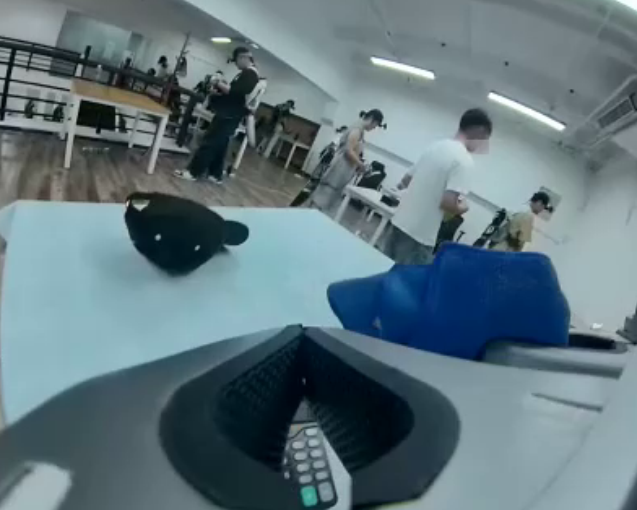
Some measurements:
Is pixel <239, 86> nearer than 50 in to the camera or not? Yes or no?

No

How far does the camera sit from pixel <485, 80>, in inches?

Its depth is about 122.1 in.

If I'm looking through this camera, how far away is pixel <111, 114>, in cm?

Estimated at 247.7 cm.

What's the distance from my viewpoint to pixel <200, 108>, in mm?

Its depth is about 3358 mm.

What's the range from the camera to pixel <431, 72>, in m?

3.022 m or so.

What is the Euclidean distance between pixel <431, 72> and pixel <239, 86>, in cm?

300.2 cm or so.

